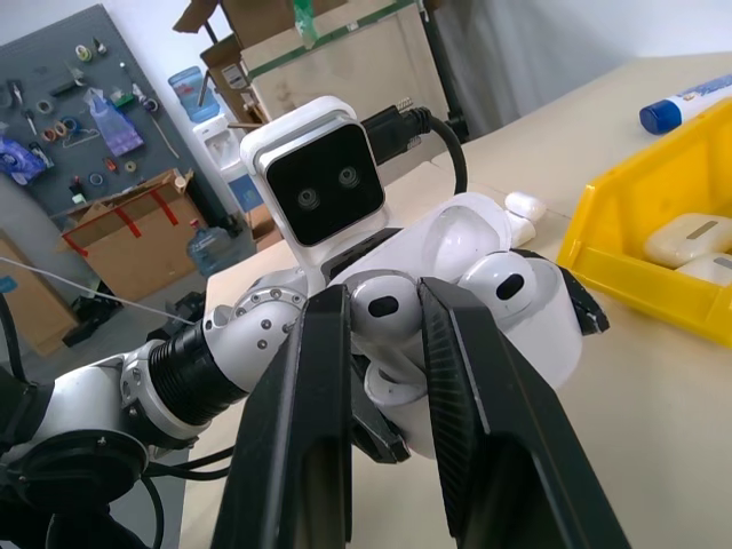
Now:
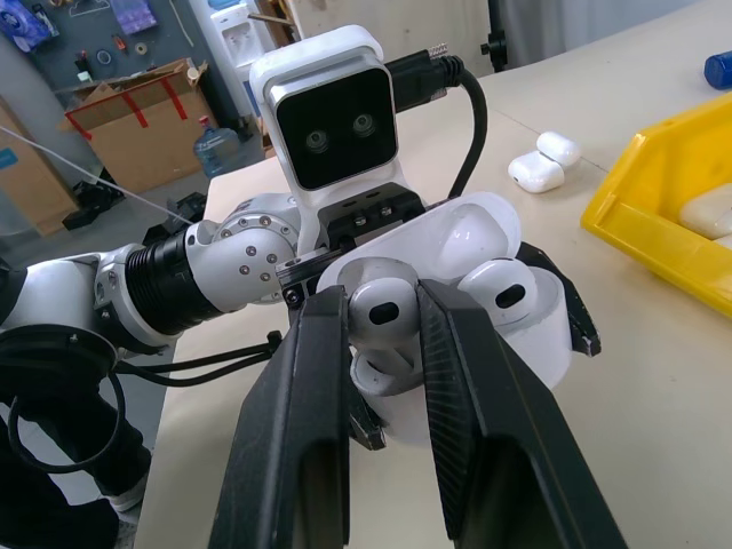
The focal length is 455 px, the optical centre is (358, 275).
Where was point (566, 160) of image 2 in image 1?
[534, 215]
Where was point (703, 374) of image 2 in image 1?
[695, 395]
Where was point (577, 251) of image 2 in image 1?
hidden
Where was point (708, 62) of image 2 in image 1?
[641, 113]
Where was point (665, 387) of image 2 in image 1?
[662, 412]
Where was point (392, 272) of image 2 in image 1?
moved
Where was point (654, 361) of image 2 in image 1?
[647, 390]
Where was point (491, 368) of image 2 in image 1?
on the gripper
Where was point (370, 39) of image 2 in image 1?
moved
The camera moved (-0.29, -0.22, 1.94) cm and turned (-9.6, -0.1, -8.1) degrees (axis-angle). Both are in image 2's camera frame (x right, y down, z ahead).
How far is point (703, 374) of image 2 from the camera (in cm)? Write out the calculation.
Same point in image 1: (695, 395)
Lens distortion: small
Without the rotation = (695, 395) rotated by (9.6, 0.1, 8.1) degrees = (669, 361)
Parallax in x = 669 - 703 = -34 px
Pixels from centre = 669 - 358 = 311 px
Depth = (focal length * move right - pixels from centre * move ahead) / parallax = (455 * (-0.29) - 311 * 1.94) / (-34) = (-131.95 - 603.34) / (-34) = -735.29 / (-34) = 21.6 cm
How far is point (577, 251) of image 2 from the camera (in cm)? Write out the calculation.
Same point in image 1: hidden, so can't triangulate
Depth: about 30.8 cm
